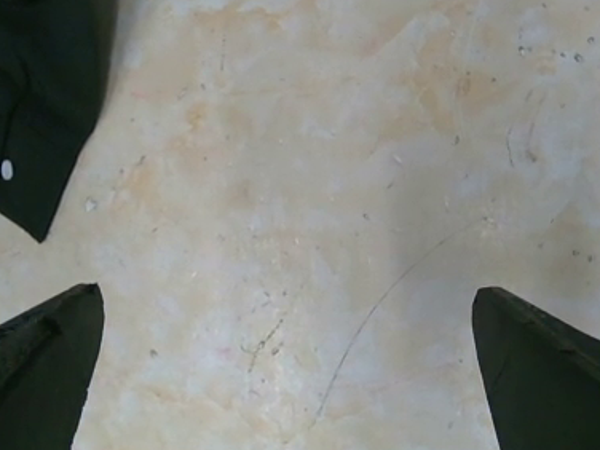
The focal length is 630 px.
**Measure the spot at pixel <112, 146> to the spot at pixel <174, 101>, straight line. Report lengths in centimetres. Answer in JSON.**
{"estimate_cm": 4.7}

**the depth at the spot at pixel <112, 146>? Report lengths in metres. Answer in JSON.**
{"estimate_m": 0.341}

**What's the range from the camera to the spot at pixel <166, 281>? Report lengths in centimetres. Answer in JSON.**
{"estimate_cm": 32.5}

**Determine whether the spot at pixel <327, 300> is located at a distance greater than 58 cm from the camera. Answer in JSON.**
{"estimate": false}

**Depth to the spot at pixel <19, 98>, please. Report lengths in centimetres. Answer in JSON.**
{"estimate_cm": 36.5}

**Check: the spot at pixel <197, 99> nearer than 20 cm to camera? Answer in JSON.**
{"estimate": false}

